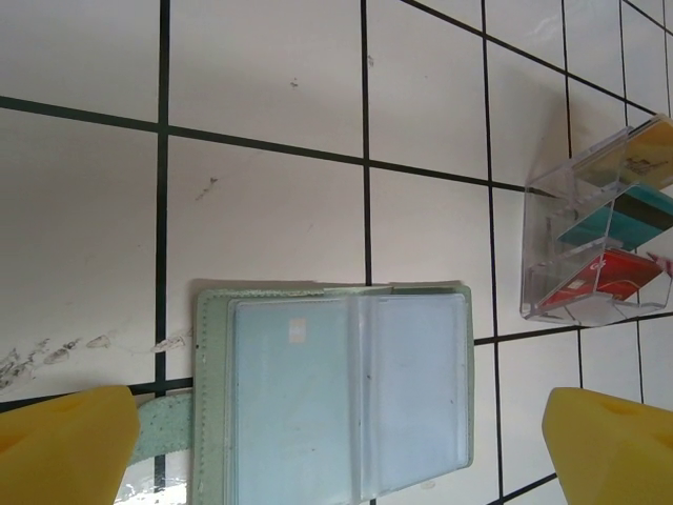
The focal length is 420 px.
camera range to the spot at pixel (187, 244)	165 mm
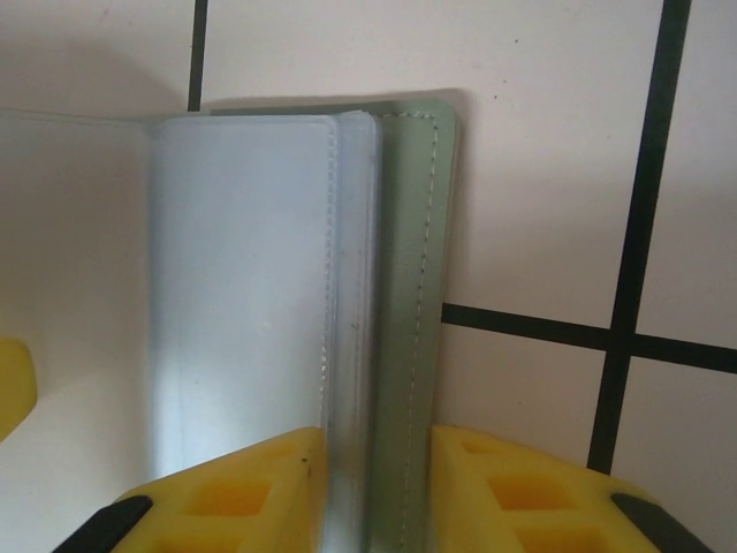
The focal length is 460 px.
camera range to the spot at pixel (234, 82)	106 mm
